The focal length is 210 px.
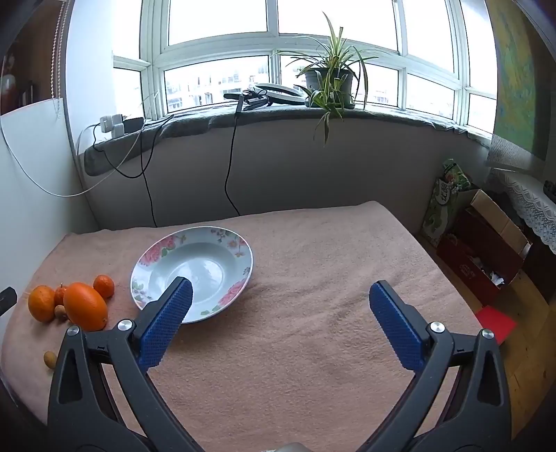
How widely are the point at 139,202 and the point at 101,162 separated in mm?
171

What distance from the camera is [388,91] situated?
1.141 m

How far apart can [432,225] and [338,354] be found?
712 millimetres

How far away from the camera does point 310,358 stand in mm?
179

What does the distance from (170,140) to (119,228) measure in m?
0.337

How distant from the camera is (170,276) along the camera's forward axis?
27.8cm

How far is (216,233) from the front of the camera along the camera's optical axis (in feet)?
1.070

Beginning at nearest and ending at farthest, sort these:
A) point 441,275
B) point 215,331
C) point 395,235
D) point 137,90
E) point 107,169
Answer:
point 215,331 < point 441,275 < point 395,235 < point 107,169 < point 137,90

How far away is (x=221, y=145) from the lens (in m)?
0.468

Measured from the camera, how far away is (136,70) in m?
0.745

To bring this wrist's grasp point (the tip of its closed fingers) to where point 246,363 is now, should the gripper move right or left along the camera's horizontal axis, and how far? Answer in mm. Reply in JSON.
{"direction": "left", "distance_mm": 34}

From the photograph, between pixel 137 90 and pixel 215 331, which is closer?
pixel 215 331

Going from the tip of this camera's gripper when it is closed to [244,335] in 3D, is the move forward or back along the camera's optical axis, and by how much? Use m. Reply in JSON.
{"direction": "forward", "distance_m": 0.077}

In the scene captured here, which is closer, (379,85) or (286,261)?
(286,261)

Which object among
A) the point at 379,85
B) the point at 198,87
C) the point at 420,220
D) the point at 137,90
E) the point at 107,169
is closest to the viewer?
the point at 107,169

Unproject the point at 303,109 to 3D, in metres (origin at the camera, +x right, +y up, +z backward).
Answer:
(0.058, 0.263, -0.462)

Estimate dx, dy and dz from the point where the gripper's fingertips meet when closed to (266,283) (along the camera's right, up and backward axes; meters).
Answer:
(-0.018, -0.048, -0.143)

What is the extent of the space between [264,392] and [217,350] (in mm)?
67

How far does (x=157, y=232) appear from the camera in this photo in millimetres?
382

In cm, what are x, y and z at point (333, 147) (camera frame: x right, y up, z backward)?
(13.7, 18.4, -51.6)

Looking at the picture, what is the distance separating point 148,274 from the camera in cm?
26.0

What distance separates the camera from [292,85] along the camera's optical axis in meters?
1.084

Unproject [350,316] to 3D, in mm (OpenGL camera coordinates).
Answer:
(81, -111, -219)

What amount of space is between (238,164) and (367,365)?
18.57 inches

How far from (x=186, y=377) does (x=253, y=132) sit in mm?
477

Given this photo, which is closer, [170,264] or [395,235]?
[170,264]

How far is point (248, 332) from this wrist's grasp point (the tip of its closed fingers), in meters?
0.124
